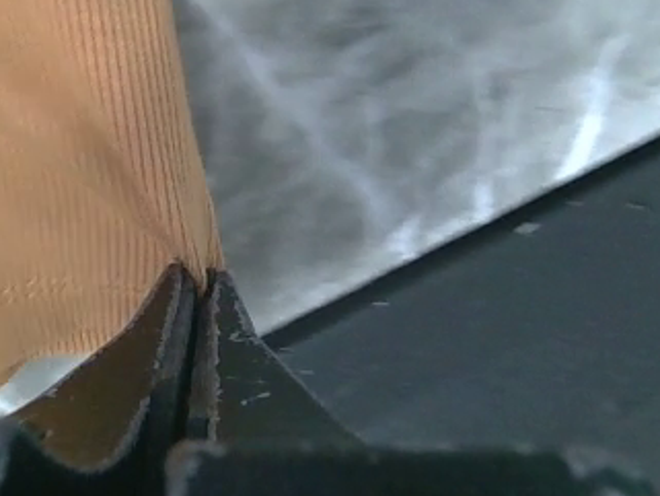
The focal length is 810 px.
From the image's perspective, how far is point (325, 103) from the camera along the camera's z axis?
160 millimetres

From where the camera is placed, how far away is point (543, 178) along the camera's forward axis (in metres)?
0.183

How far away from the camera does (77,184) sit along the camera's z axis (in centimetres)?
14.8

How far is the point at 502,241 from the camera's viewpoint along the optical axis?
0.187 metres

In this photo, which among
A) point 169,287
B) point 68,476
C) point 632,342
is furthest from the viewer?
point 632,342

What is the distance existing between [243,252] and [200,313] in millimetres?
53

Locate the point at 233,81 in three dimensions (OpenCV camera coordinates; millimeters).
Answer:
(-19, -32, 152)

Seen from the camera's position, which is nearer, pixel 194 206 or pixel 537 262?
pixel 194 206

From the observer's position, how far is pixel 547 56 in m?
0.170

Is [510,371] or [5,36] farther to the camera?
[510,371]

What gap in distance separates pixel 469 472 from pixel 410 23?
13.5 centimetres

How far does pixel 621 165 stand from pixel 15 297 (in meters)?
0.135

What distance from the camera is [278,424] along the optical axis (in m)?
0.080

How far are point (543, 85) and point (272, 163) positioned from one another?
6.0 cm

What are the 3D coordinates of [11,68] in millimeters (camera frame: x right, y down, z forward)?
(-56, -31, 134)

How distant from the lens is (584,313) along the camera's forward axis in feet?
0.664

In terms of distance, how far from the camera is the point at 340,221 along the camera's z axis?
0.569 ft

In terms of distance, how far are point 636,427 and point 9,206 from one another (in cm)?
17.0

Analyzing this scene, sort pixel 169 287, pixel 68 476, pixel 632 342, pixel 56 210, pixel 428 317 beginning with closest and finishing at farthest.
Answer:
pixel 68 476 < pixel 169 287 < pixel 56 210 < pixel 428 317 < pixel 632 342

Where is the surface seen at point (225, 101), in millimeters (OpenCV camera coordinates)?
(-20, -28, 153)

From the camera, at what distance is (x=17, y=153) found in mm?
143

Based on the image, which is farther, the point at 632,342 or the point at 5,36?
the point at 632,342
